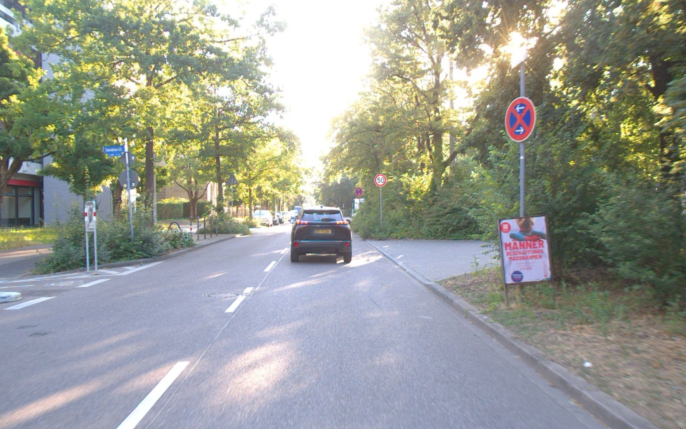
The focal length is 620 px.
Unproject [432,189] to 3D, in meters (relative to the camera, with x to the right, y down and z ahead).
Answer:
(4.39, -1.18, 30.61)

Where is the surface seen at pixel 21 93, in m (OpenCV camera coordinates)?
(-11.95, -4.30, 23.09)

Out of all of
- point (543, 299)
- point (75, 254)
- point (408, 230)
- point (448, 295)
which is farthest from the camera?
point (408, 230)

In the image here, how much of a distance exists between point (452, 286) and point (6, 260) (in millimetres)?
14507

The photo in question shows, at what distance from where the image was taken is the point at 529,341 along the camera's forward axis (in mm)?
6920

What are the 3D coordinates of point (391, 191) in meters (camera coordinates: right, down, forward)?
(2.94, -1.30, 37.24)

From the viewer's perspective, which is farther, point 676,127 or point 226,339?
point 226,339

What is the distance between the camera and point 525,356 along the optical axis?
21.5ft

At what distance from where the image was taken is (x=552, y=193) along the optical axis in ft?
30.5

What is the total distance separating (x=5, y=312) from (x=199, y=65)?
11.7m

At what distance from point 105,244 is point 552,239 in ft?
44.0

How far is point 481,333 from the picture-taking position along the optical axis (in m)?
7.95

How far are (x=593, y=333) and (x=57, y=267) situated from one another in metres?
13.8

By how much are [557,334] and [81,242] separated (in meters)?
14.1

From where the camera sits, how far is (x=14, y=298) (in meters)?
10.7

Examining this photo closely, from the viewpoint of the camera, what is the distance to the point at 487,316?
848cm

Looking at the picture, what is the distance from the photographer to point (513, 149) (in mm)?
10048

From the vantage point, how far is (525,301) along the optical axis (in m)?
8.72

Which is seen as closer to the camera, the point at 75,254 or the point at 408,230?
the point at 75,254

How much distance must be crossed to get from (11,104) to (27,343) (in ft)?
60.2

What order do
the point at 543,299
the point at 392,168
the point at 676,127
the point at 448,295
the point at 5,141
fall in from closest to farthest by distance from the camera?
the point at 676,127 → the point at 543,299 → the point at 448,295 → the point at 5,141 → the point at 392,168

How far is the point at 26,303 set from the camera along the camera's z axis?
10971mm

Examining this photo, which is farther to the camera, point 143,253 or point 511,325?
point 143,253
